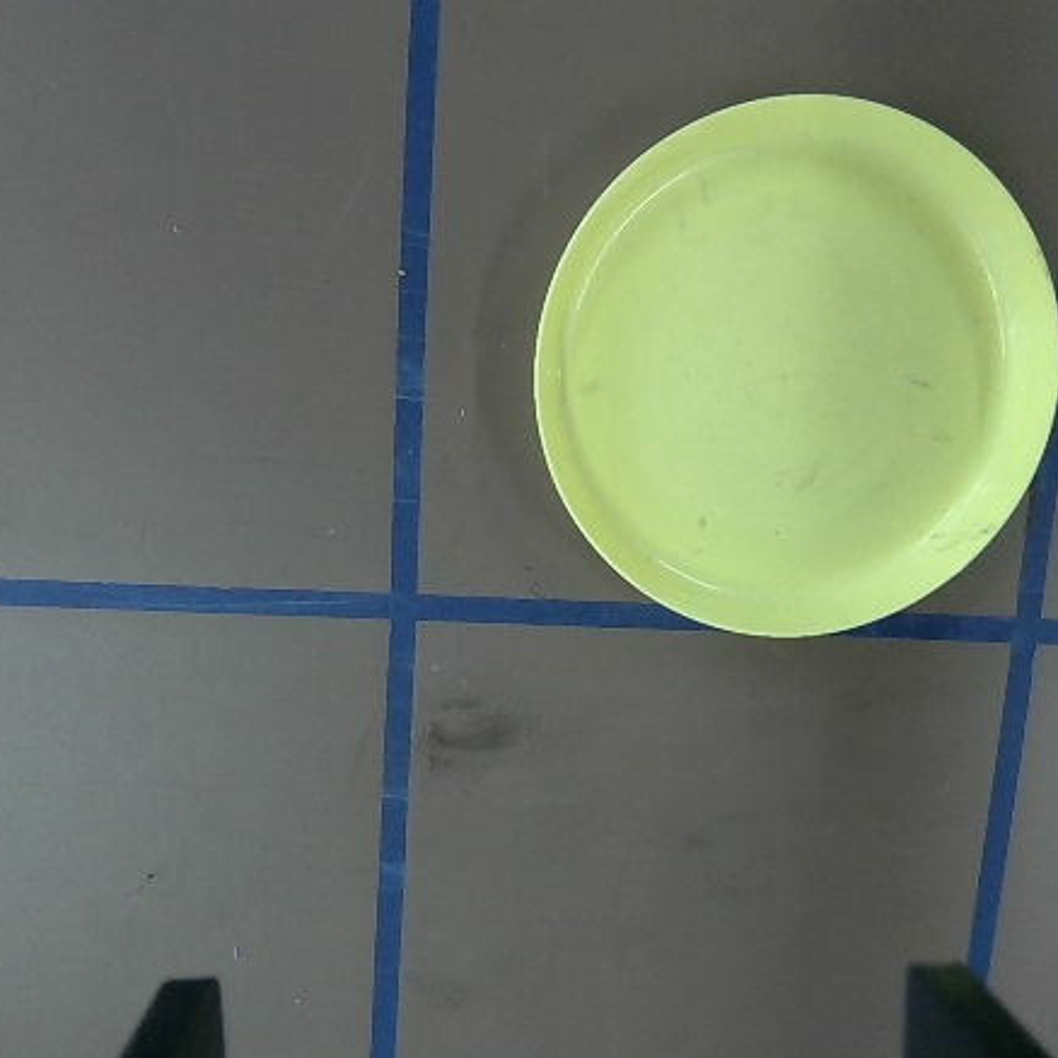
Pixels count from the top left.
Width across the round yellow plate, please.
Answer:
~18.4cm
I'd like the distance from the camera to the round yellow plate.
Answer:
~39.9cm
